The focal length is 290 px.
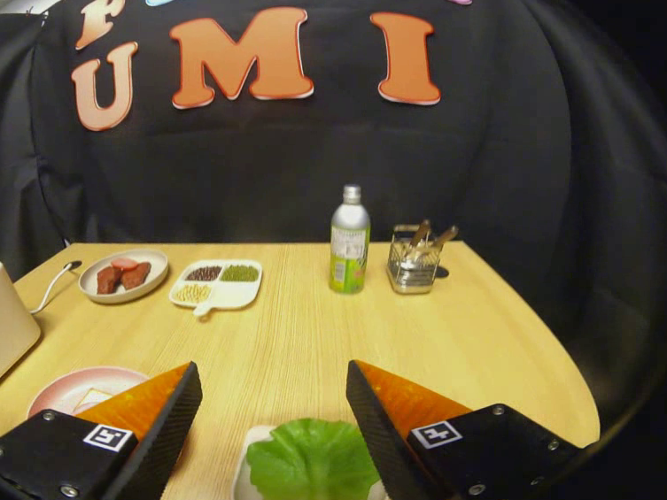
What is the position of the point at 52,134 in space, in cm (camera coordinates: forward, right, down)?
(59.8, -99.5, -51.0)

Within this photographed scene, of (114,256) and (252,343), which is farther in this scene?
(114,256)

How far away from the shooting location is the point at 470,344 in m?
0.37

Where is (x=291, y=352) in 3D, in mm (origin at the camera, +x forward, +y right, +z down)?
(353, -49, 153)

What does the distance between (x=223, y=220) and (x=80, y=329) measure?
51.0 cm

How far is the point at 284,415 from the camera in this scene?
0.26 metres

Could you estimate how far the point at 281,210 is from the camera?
2.419ft

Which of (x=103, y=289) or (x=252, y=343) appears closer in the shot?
(x=252, y=343)

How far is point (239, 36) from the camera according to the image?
1.701 ft

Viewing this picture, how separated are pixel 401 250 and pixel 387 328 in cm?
15.6

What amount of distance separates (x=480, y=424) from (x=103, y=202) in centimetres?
108.7

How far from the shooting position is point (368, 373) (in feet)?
0.42

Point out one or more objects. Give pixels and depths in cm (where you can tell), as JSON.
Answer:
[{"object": "green-labelled bottle", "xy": [349, 242], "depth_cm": 44.4}, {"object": "small white tray", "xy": [244, 485]}, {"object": "wire holder", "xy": [414, 262]}, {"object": "green lettuce leaf", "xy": [312, 473]}, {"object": "pink plate", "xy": [77, 388], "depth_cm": 20.6}]

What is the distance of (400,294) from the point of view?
0.49 m

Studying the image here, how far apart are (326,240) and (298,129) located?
1.092 feet

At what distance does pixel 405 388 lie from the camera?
113mm

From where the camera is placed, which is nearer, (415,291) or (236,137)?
(415,291)

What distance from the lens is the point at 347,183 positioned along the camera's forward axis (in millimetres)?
707
